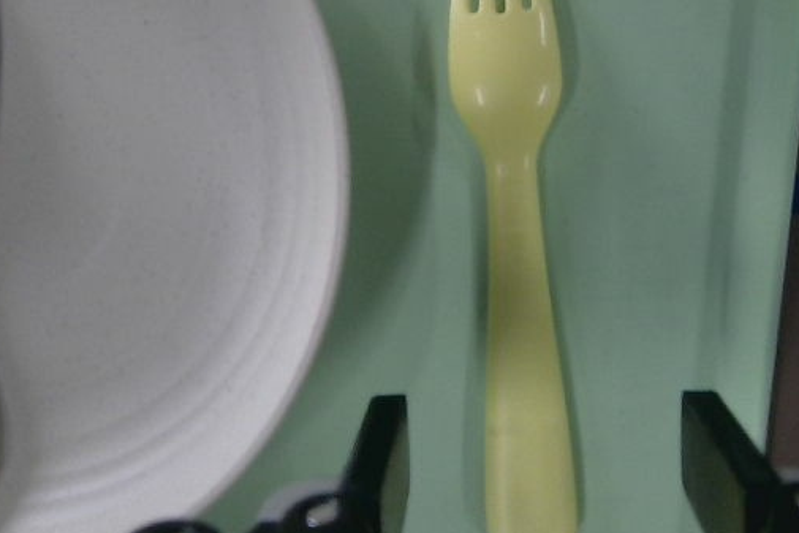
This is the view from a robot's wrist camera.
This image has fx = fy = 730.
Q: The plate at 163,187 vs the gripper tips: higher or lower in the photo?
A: higher
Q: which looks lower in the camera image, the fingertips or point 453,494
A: point 453,494
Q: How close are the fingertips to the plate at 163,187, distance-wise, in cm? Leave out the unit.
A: 10.8
